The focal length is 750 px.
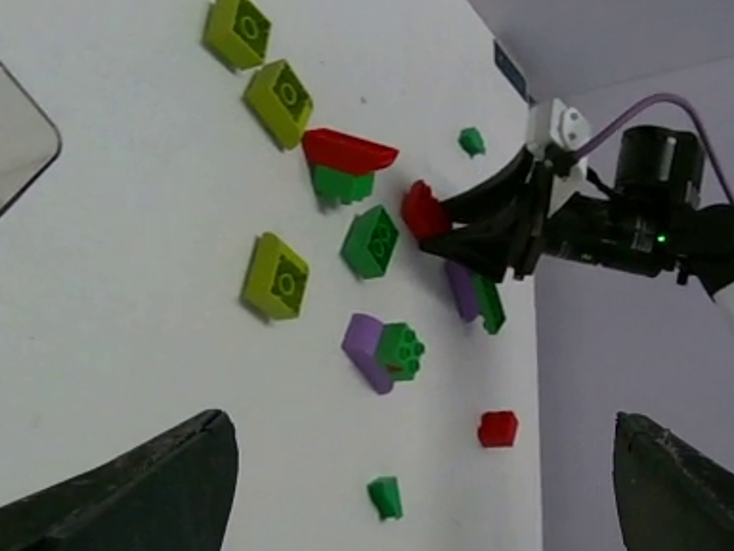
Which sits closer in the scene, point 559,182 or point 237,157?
point 237,157

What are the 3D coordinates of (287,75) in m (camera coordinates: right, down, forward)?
(-0.050, -0.129, 0.508)

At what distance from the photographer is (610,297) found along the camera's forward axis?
92.4 cm

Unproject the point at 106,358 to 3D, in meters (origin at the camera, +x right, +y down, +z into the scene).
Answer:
(-0.128, 0.042, 0.384)

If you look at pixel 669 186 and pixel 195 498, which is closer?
pixel 195 498

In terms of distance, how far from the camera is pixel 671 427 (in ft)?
2.773

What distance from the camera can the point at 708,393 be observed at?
83.5 centimetres

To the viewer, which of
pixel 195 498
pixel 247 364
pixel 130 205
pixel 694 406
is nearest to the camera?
pixel 195 498

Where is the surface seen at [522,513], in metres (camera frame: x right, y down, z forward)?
(0.172, 0.263, 0.800)

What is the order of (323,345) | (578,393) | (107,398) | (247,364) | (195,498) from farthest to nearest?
(578,393) > (323,345) > (247,364) > (107,398) > (195,498)

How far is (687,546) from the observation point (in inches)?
3.73

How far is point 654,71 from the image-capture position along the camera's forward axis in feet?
3.166

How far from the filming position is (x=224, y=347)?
453 mm

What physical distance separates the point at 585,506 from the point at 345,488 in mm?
459

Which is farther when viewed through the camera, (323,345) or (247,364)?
(323,345)

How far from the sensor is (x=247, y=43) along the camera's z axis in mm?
482

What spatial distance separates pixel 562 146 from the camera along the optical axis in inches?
21.52

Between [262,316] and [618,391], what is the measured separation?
56.1 centimetres

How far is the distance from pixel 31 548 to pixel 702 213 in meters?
0.570

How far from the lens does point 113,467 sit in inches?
4.40

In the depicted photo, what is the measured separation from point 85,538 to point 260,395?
0.388 meters

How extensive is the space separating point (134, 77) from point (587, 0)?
1.938 ft

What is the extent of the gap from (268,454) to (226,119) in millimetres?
209
